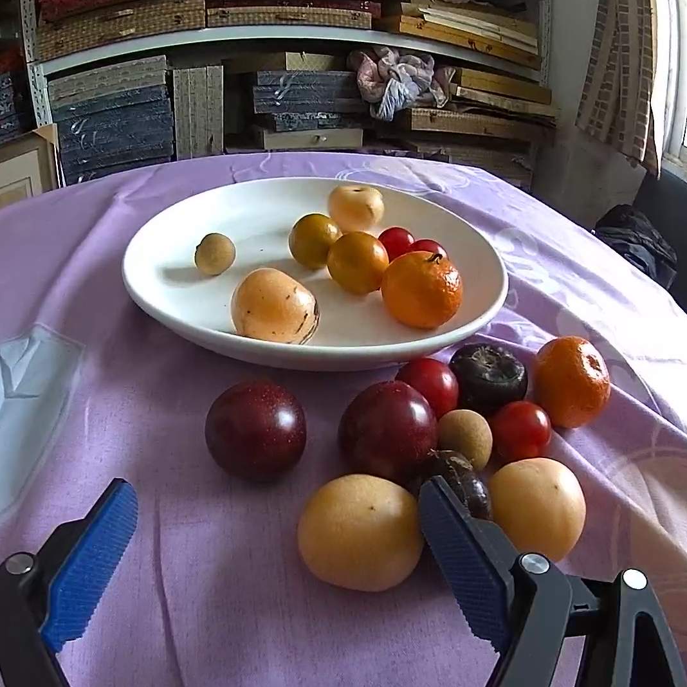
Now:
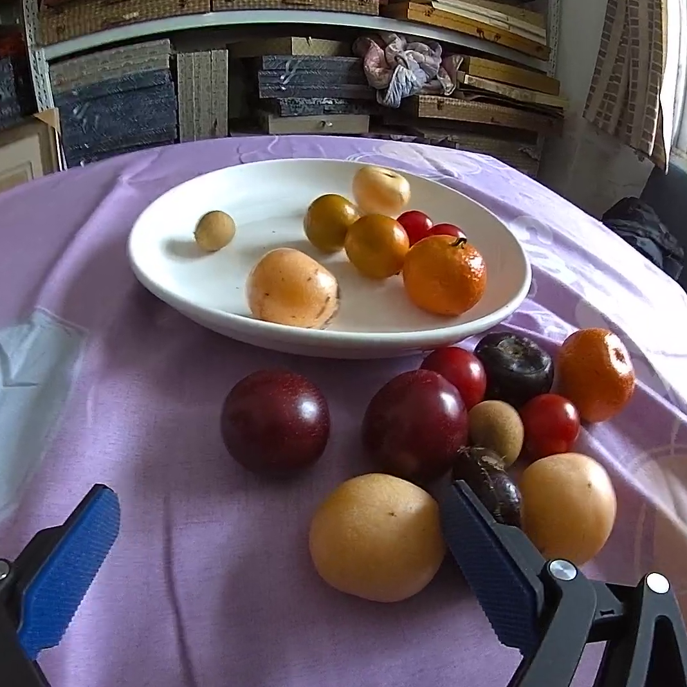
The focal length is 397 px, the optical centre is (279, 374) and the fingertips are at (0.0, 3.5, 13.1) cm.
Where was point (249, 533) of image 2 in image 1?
[233, 532]
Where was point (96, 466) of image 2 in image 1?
[92, 471]
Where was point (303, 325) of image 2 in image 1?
[283, 341]
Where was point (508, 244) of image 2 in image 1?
[487, 257]
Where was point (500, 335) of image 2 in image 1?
[475, 346]
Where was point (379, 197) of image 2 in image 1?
[353, 215]
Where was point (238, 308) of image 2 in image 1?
[223, 325]
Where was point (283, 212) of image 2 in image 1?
[271, 230]
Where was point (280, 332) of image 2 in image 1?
[261, 347]
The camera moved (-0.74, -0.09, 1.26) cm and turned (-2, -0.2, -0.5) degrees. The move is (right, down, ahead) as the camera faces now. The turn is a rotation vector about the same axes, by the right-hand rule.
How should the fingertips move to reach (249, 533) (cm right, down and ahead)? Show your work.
Same point in image 1: (233, 532)
Lens distortion: small
Without the rotation = (233, 532) rotated by (2, 0.2, 0.5) degrees = (234, 516)
Parallax in y = 516 - 533 = -17 px
Pixels from centre = 516 - 374 = 142 px
Depth = (focal length * move down - pixels from centre * move ahead) / parallax = (397 * (-0.09) - 142 * 1.26) / (-17) = (-35.73 - 178.92) / (-17) = -214.65 / (-17) = 12.6 cm
Right of the camera: about -1.0 cm
Down from the camera: about 5.4 cm
Offset = (right, down, depth) - fingertips = (-1.0, 5.4, 12.6) - (0.0, 3.5, 13.1) = (-1.0, 1.9, -0.5) cm
Between the fingers? maybe
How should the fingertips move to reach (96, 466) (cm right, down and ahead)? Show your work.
Same point in image 1: (92, 471)
Lens distortion: too large to triangulate
Depth by eye: about 14.6 cm
Right of the camera: about -7.4 cm
Down from the camera: about 3.7 cm
Offset = (right, down, depth) - fingertips = (-7.4, 3.7, 14.6) - (0.0, 3.5, 13.1) = (-7.4, 0.2, 1.5) cm
Between the fingers? no
